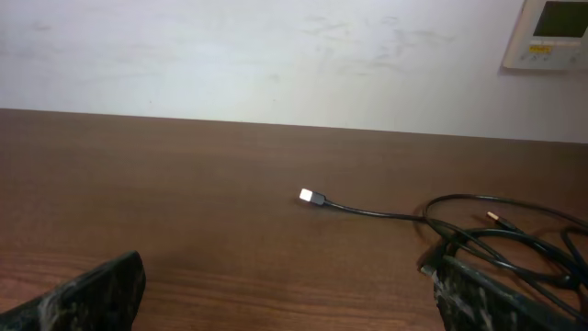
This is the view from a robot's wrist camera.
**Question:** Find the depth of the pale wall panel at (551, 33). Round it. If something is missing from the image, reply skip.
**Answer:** 0.50 metres

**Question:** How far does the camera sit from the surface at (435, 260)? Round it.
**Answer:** 0.31 metres

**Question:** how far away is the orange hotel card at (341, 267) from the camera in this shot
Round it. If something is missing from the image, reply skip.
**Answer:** skip

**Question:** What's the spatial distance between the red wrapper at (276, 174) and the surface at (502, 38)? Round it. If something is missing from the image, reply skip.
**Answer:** skip

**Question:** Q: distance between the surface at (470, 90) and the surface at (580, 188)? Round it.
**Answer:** 0.23 metres

